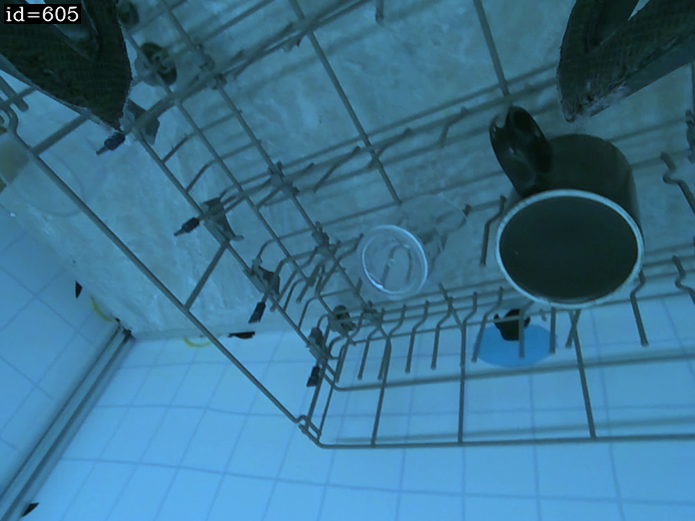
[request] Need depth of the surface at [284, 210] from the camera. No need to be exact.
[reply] ~47cm.
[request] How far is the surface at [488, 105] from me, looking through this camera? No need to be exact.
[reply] ~33cm.
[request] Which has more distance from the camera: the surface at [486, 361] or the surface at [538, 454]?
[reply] The surface at [486, 361].
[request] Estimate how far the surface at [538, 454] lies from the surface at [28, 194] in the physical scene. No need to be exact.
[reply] ~53cm.
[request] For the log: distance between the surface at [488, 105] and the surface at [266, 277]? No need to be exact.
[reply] ~25cm.
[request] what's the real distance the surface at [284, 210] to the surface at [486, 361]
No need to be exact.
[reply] ~28cm.
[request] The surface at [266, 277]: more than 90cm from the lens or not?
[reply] No.
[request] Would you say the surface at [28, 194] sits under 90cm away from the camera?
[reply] Yes.
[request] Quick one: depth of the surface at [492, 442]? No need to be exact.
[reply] ~43cm.
